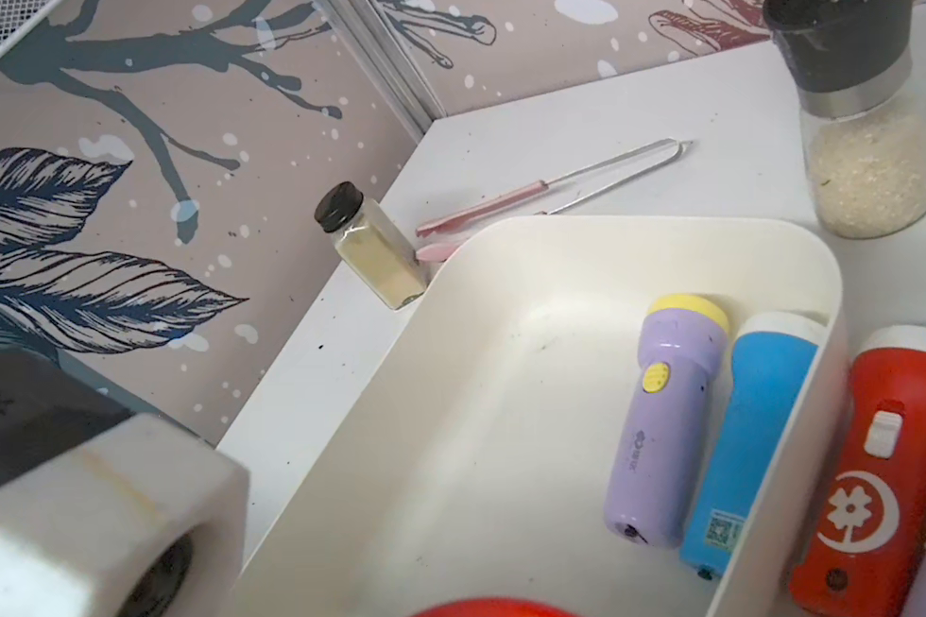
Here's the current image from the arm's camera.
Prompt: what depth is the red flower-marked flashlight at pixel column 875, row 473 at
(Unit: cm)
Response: Around 25 cm

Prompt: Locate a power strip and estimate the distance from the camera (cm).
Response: I don't see the power strip anywhere in the frame.

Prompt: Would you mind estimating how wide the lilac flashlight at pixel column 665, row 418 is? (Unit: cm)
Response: Around 4 cm

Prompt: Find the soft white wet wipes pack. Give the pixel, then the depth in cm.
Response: This photo doesn't show any soft white wet wipes pack.

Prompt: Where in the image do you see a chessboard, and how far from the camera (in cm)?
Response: This photo doesn't show any chessboard.

